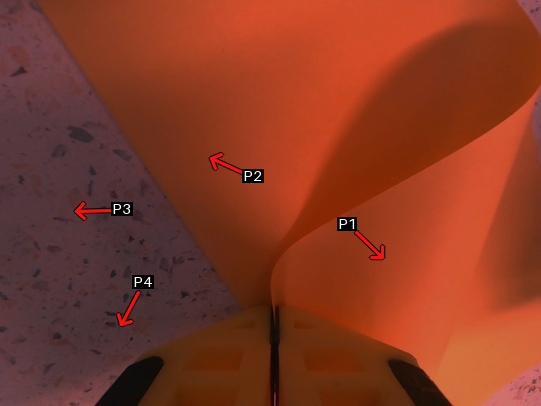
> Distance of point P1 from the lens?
3.6 in
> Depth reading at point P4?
3.3 in
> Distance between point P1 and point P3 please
3.1 in
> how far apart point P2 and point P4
1.9 in
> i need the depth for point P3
3.0 in
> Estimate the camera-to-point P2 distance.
3.1 in
